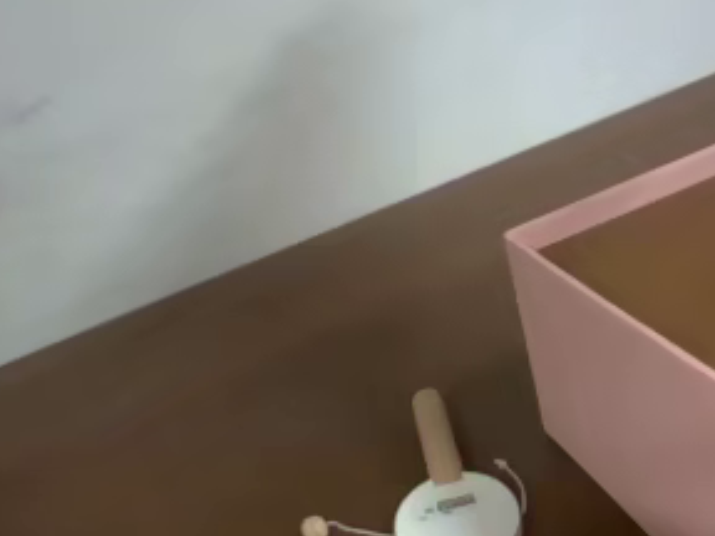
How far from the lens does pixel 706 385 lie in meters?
0.229

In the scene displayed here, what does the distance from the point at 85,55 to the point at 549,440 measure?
0.396 m

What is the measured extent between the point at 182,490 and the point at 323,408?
0.286 ft

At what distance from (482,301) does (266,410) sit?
5.60 inches

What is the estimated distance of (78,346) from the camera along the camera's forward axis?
0.590 m

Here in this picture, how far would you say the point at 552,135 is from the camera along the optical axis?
26.52 inches

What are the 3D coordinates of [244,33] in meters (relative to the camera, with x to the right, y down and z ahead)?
(-0.081, -0.164, 0.574)

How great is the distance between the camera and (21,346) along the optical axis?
60.1 centimetres

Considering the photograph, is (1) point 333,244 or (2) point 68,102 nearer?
(2) point 68,102

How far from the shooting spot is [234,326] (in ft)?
1.791

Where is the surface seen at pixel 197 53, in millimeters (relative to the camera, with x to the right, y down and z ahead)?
(-114, -150, 569)

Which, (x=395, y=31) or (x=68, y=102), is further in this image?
(x=395, y=31)

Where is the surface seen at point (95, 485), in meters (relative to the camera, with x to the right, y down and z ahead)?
(-0.145, 0.120, 0.426)

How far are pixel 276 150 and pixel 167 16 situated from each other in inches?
4.82

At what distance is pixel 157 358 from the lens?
538 millimetres

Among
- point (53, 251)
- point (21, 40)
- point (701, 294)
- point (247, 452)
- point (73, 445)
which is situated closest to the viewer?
point (701, 294)

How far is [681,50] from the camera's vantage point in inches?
26.83

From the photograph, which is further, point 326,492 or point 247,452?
point 247,452

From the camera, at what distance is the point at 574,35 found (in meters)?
0.650

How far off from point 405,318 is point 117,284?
243mm

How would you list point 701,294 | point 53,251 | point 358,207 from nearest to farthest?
point 701,294 → point 53,251 → point 358,207

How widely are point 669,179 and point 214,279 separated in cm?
37.5

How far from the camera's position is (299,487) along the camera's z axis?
38.0cm
